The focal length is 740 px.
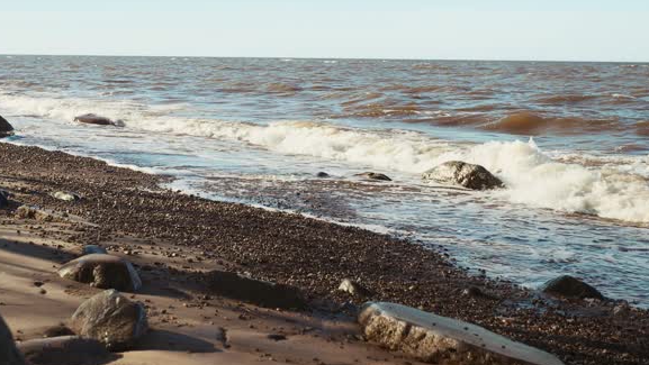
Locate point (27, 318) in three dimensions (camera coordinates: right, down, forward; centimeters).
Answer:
(-188, 86, 450)

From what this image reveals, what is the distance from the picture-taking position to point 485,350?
4934 millimetres

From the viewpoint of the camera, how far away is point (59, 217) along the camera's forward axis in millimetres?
8220

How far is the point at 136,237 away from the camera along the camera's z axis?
25.6 feet

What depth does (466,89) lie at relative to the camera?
4097 centimetres

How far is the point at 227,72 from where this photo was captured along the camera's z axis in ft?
219

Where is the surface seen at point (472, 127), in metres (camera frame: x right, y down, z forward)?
(4.66, -1.78, 24.24)

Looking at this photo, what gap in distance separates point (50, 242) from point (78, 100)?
2705 cm

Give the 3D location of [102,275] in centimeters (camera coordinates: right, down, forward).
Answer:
(-171, 72, 553)

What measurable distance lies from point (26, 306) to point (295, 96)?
105 feet

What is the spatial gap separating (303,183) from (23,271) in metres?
8.25

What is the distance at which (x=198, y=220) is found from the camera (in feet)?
30.2

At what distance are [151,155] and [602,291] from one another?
11398mm

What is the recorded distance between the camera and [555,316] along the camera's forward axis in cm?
665

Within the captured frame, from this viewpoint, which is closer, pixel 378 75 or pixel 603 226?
pixel 603 226

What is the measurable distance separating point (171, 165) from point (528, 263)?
860 cm

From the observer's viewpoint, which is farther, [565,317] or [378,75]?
[378,75]

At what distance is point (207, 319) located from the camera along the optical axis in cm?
518

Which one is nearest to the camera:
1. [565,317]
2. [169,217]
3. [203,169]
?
[565,317]

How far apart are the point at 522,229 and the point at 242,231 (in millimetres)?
4113

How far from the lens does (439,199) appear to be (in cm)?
1275

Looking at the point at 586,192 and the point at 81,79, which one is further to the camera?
the point at 81,79

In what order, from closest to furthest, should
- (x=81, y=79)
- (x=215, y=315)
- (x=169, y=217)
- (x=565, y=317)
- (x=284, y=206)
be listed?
(x=215, y=315)
(x=565, y=317)
(x=169, y=217)
(x=284, y=206)
(x=81, y=79)
